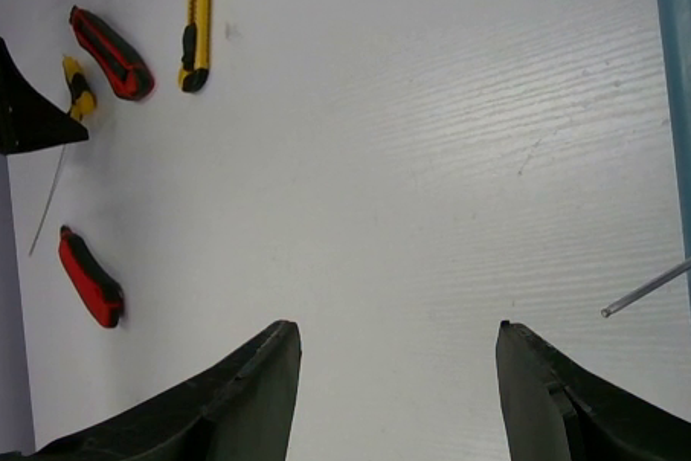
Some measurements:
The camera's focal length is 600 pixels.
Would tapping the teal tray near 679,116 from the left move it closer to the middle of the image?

No.

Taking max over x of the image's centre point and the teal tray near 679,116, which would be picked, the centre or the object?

The object.

